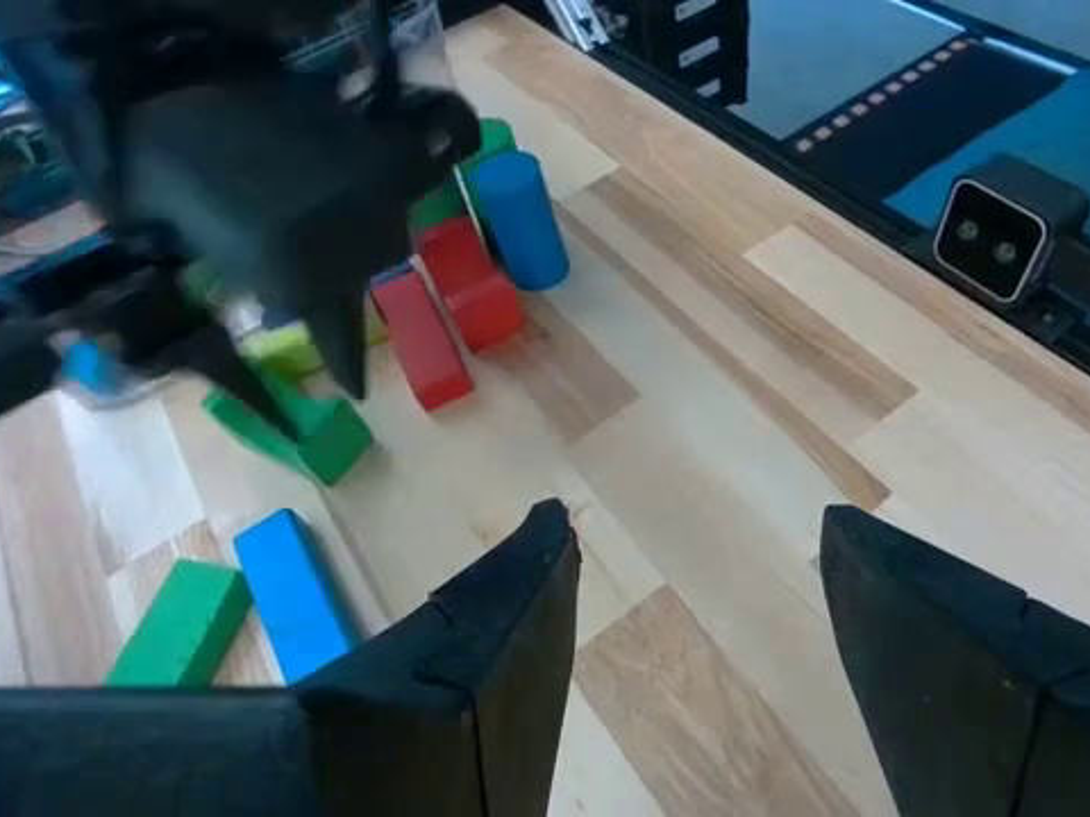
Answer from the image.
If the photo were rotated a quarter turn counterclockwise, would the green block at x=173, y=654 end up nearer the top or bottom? bottom
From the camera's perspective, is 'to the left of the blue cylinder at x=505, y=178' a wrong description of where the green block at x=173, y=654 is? no
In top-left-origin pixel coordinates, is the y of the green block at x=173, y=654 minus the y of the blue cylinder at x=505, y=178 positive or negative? positive
